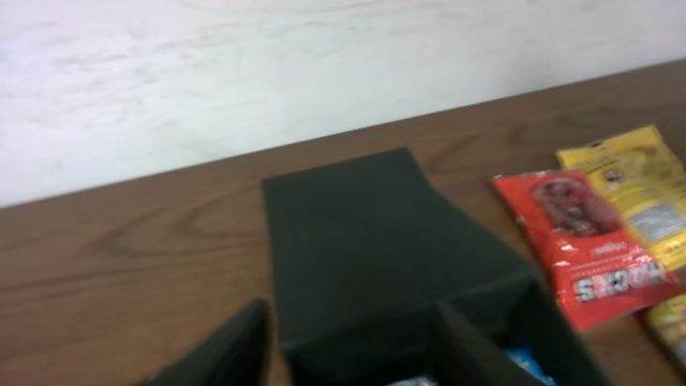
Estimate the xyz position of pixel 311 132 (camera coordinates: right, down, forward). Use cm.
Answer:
(-5.1, -9.0, 51.1)

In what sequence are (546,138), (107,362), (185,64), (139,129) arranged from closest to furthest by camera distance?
(107,362) → (185,64) → (139,129) → (546,138)

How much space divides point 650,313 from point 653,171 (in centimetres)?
17.4

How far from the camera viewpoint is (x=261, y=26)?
40.2 centimetres

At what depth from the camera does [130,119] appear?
43.3cm

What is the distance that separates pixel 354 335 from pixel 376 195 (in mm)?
203

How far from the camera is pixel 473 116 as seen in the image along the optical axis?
0.51 metres

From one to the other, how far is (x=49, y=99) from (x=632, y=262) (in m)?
0.64

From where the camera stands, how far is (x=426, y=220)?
35.0 cm

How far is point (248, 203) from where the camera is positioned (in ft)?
1.38

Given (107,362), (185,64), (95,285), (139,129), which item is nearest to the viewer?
(107,362)

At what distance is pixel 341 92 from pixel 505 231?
275 millimetres

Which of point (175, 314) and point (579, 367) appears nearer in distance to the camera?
point (579, 367)

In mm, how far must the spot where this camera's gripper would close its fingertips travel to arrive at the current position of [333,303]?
173

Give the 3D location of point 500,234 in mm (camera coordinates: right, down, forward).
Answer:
(167, 44, 378)

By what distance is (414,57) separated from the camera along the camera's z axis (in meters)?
0.47

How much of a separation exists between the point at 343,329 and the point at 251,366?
0.17 metres

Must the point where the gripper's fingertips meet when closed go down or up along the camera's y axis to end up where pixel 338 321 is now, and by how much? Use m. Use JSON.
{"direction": "down", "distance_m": 0.056}

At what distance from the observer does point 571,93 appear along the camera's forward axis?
543 mm

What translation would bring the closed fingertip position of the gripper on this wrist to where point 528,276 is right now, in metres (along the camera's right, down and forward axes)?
(0.138, 0.028, 0.164)

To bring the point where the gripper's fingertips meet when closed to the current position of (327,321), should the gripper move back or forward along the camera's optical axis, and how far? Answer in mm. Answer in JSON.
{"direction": "forward", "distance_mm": 151}

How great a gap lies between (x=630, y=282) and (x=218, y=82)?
488mm

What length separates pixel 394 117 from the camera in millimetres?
532

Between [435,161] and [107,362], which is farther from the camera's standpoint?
[435,161]

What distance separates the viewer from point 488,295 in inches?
10.21

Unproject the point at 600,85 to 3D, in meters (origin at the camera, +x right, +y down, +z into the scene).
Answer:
(0.410, -0.175, 0.555)

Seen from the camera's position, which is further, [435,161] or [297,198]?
[435,161]
